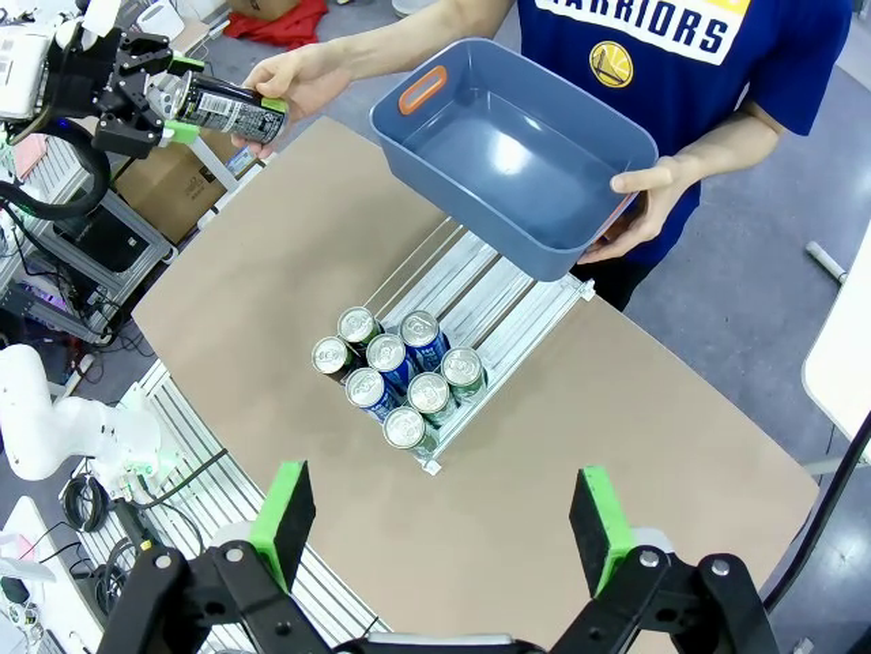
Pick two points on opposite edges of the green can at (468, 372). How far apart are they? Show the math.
True span ≈ 4.9 cm
Edge pixels: (447, 383), (483, 365)
Span in the image = √((483 − 447)² + (383 − 365)²) = 40 px
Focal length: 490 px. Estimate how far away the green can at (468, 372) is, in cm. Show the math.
Depth = focal length × true span / span in the image = 490 × 4.9 / 40 = 60.0 cm
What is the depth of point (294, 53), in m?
0.460
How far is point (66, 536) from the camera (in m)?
1.579
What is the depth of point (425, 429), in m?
0.595
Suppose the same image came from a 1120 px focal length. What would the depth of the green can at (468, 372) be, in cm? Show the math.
Depth = focal length × true span / span in the image = 1120 × 4.9 / 40 = 137.2 cm
